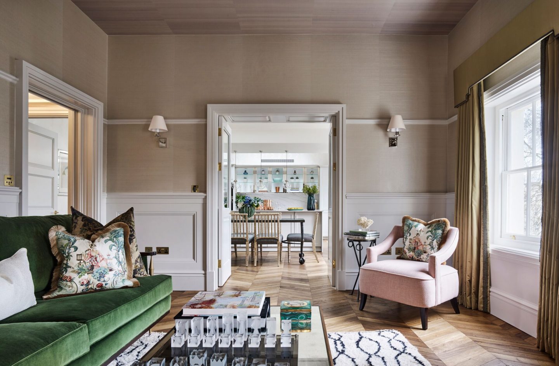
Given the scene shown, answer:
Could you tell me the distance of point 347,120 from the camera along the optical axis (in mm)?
4191

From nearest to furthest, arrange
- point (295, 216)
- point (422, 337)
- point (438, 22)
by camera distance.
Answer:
point (422, 337)
point (438, 22)
point (295, 216)

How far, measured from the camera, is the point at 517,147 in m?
3.25

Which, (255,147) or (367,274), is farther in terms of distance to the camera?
(255,147)

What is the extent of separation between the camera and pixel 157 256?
13.7ft

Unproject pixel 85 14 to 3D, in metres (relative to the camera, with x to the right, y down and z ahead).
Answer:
(-1.99, -1.73, 3.78)

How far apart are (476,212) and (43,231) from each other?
3.45 metres

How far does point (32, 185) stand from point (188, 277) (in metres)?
2.02

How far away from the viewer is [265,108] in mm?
4145

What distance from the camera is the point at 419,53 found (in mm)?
4219

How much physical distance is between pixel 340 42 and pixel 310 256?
4008 mm

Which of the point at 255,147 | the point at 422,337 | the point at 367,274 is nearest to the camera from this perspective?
the point at 422,337

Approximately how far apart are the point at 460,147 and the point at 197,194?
2829mm

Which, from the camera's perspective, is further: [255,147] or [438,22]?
[255,147]

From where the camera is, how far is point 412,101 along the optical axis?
4.21m

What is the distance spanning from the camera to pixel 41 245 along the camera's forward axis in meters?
2.26

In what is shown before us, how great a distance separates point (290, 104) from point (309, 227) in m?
4.49

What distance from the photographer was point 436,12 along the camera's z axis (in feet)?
12.1

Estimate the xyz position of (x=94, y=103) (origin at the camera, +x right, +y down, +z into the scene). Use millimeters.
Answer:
(-1964, -843, 3910)

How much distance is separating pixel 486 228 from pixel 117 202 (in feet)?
12.5

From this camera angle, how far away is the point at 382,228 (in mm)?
4199

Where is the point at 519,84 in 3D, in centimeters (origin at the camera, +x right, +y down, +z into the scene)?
(191, -78, 292)

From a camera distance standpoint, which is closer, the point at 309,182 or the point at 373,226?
the point at 373,226
